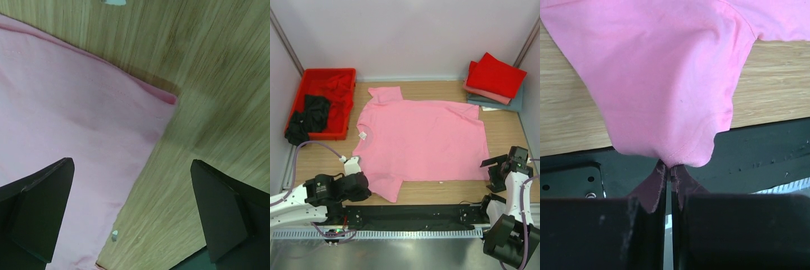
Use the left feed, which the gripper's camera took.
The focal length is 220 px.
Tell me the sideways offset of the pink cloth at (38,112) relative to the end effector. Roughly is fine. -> left by 8 cm
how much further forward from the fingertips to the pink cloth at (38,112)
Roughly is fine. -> 5 cm
